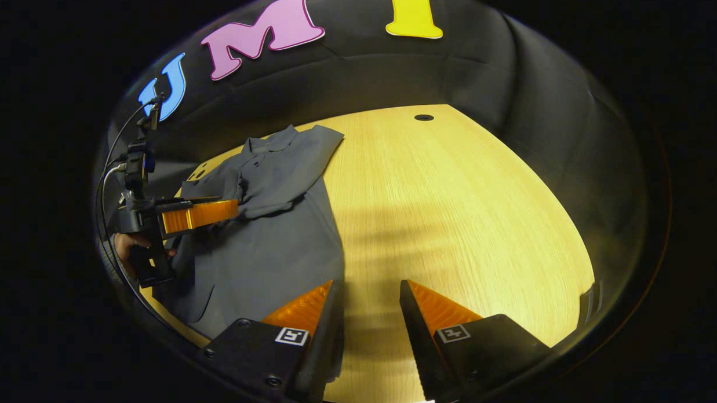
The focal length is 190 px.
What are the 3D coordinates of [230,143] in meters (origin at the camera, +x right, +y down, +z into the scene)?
(-0.507, -0.264, 0.578)

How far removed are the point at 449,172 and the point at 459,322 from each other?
24.6cm

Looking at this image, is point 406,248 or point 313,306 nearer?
point 313,306

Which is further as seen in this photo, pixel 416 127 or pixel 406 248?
pixel 416 127

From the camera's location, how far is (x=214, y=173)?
473 millimetres

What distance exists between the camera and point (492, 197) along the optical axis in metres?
0.207

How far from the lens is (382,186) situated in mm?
270

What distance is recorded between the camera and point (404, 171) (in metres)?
0.284

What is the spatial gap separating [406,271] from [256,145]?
0.611 meters

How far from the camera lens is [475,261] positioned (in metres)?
0.156

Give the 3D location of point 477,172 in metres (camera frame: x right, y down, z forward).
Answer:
(0.186, -0.052, 0.247)

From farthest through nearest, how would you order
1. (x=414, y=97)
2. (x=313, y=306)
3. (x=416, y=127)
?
(x=414, y=97)
(x=416, y=127)
(x=313, y=306)

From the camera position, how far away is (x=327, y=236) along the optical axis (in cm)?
22.2

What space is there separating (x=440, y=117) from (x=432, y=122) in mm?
49

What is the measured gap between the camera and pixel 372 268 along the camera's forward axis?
7.12 inches

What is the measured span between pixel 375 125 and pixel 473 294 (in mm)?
452

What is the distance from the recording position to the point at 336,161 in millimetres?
350
